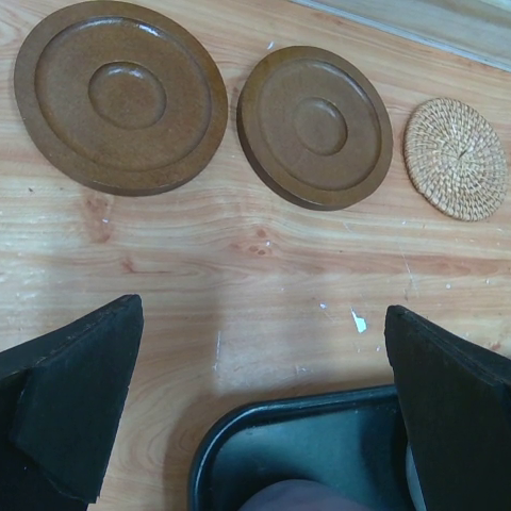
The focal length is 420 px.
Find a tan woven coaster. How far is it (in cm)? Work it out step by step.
Position in the image: (455, 159)
Edges: (412, 115), (500, 204)
Size in the image = sqrt((500 - 412)**2 + (204 - 115)**2) = 125 px
Physical size ~ 9.8 cm
Depth = focal length * physical size / size in the image = 420 * 9.8 / 125 = 32.9 cm
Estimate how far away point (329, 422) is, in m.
0.240
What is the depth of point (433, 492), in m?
0.104
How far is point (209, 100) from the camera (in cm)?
23.8
